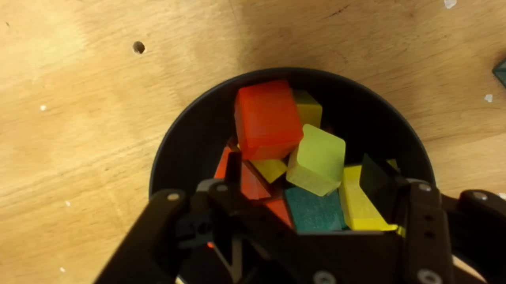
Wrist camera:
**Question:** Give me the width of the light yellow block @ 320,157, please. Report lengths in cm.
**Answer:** 3

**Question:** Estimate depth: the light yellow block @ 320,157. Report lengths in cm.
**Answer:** 17

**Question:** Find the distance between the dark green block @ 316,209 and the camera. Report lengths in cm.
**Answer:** 21

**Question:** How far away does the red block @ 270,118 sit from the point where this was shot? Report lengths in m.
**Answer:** 0.17

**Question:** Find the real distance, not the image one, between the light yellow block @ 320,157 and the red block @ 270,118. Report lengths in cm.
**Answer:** 4

